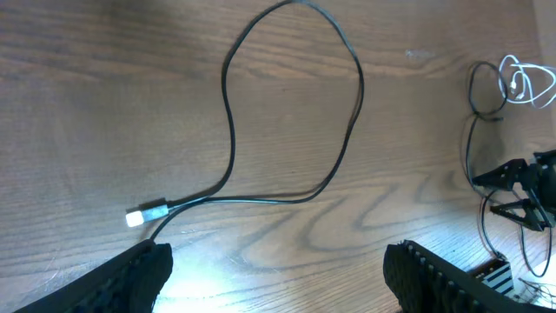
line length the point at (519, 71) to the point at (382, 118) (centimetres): 49.7
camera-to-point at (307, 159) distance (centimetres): 39.3
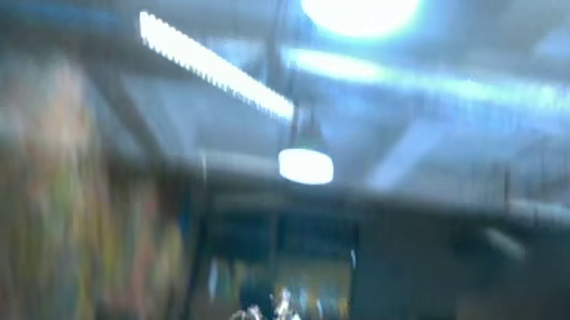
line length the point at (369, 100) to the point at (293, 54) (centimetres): 52.3
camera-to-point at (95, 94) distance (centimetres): 266.0
